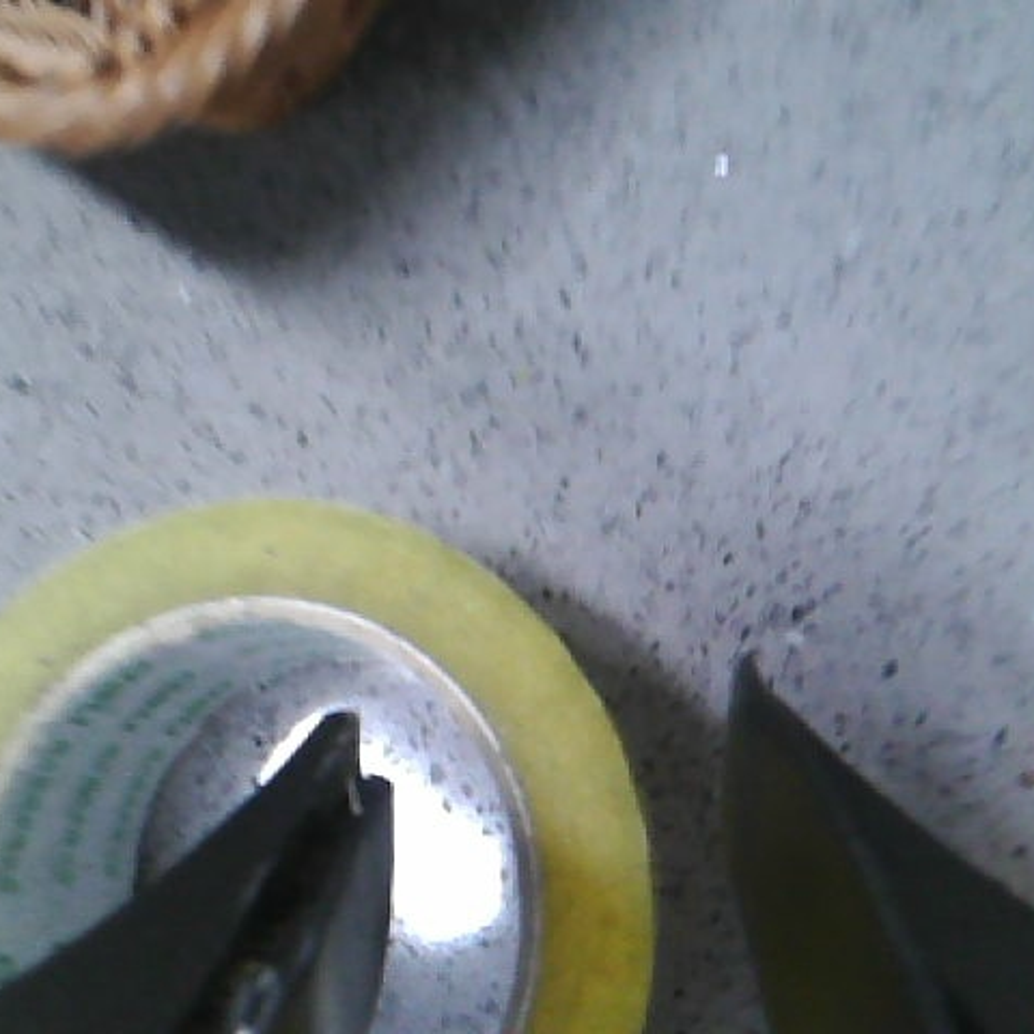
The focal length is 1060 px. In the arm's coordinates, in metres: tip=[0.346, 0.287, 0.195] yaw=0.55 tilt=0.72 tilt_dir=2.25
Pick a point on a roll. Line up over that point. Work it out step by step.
Roll: pixel (580, 819)
Spot straight below the gripper: (580, 801)
Offset right in the image: about 0.000 m
Offset up in the image: about -0.002 m
Image right, in the arm's axes = (cos(yaw), sin(yaw)) = (cos(0.55), sin(0.55)) = (0.853, 0.523)
Image up, in the arm's axes = (-sin(yaw), cos(yaw)) = (-0.523, 0.853)
Move = offset right * image right + offset up * image up = 0.000 * (0.853, 0.523) + (-0.002) * (-0.523, 0.853) = (0.001, -0.002) m
Target = tip + move = (0.346, 0.287) + (0.001, -0.002) = (0.347, 0.285) m
Distance to move = sqrt(0.001^2 + (-0.002)^2) = 0.002 m
Lined up already (within 0.02 m)? 0.002 < 0.02, so yes
